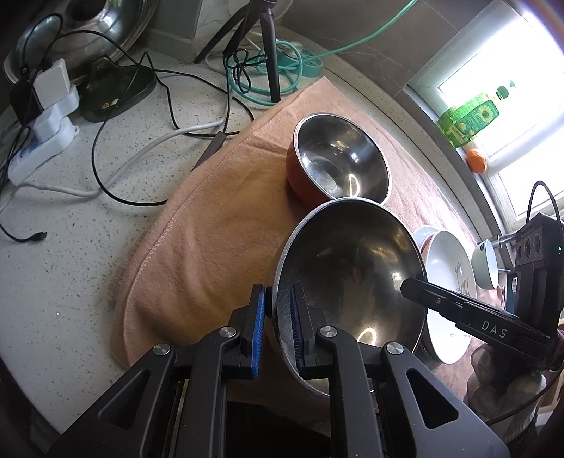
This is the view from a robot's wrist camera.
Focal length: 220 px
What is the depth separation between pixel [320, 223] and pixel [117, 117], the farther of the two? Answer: 4.4 centimeters.
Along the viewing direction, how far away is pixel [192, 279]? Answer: Looks like 16.2 centimeters.
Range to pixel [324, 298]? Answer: I'd say 17.1 centimeters.
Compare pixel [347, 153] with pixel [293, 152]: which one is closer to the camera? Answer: Pixel [293, 152], by the look of it.
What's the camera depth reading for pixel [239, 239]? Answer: I'd say 18.7 centimeters.
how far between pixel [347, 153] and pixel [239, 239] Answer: Around 15.1 centimeters, point to point.
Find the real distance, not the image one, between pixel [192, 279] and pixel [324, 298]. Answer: Just about 10.9 centimeters.
